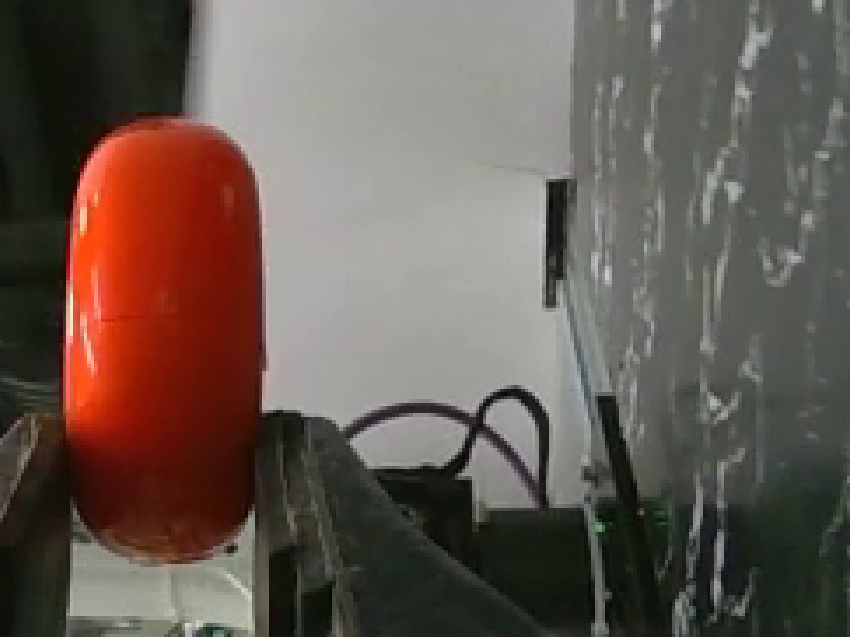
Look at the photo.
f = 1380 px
<question>What's the actual width across the charging case?
a: 20 mm b: 31 mm</question>
<answer>a: 20 mm</answer>
<question>What depth does the camera see the charging case at?
a: 133 mm b: 29 mm c: 62 mm</question>
<answer>a: 133 mm</answer>
<question>I'm curious how long the charging case is.
a: 24 mm b: 45 mm c: 13 mm d: 83 mm</question>
<answer>b: 45 mm</answer>
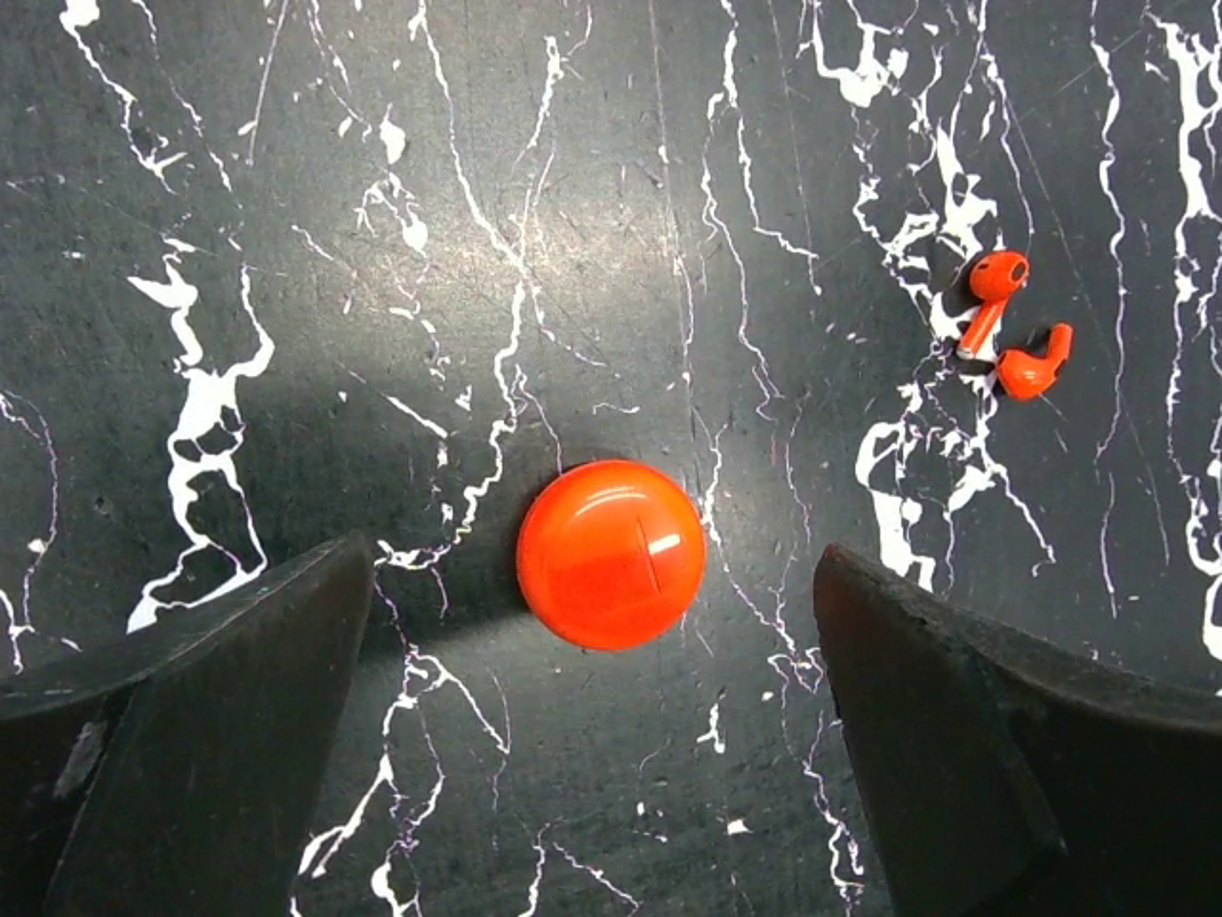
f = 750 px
<question>What depth does the camera see the charging case at?
a: 184 mm b: 87 mm</question>
<answer>a: 184 mm</answer>
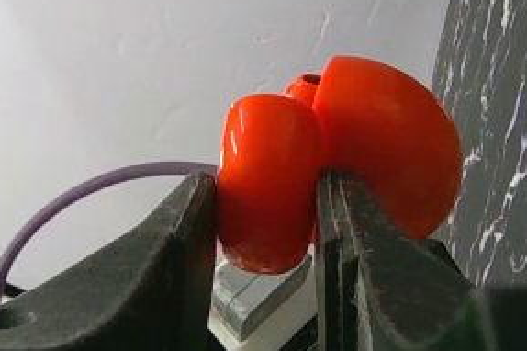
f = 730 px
<question>What depth does the camera see the charging case at?
a: 132 mm b: 65 mm</question>
<answer>a: 132 mm</answer>
